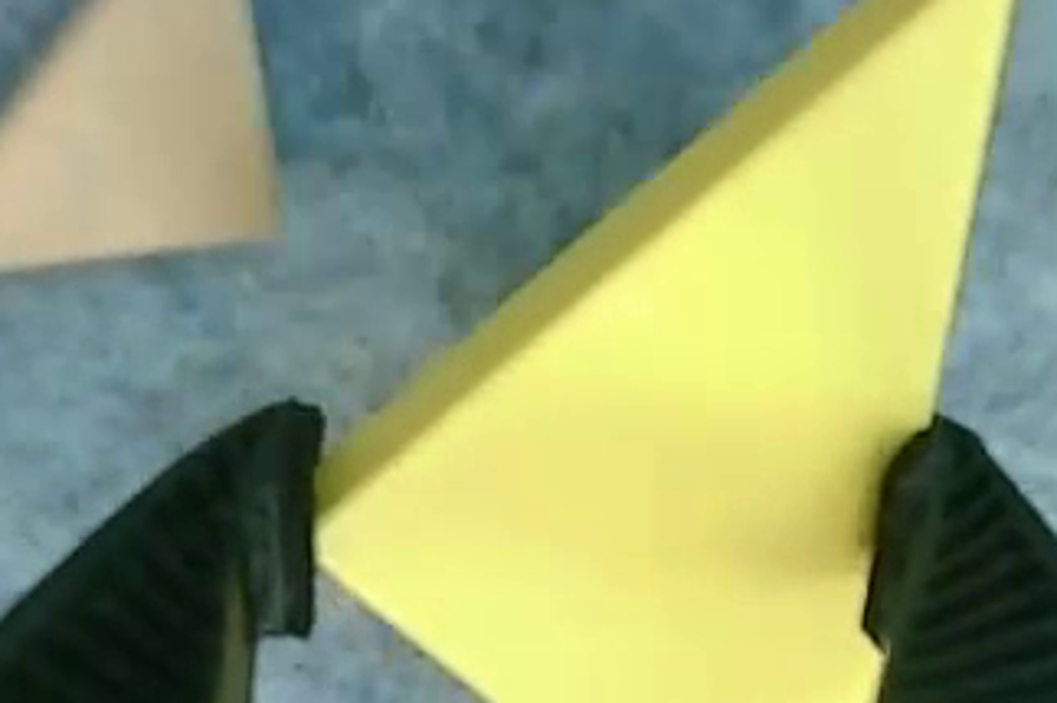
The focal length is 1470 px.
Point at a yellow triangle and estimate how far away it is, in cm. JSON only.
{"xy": [711, 443], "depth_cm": 11.7}
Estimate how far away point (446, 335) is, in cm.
14.3
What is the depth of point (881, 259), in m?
0.112
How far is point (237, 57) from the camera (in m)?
0.122
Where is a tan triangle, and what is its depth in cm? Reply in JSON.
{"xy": [109, 132], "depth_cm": 12.4}
